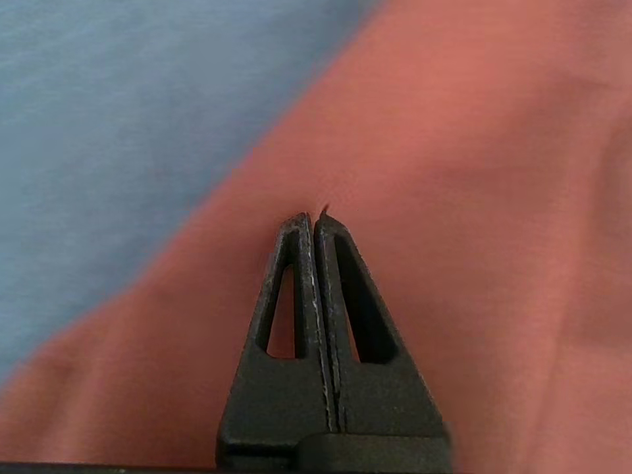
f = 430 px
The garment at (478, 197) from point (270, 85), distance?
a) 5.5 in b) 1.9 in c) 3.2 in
c
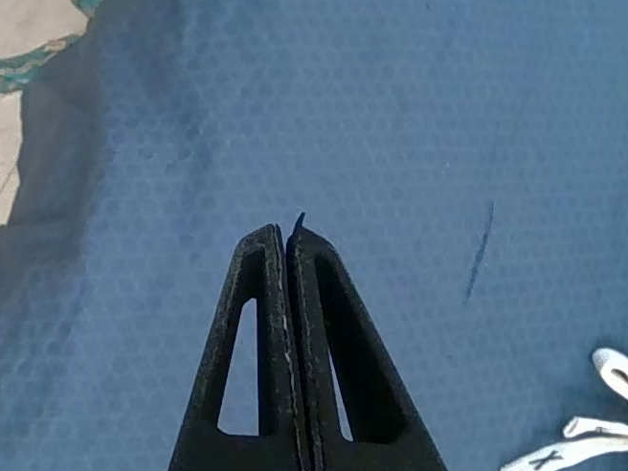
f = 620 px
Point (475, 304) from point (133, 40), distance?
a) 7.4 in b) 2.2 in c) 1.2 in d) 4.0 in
a
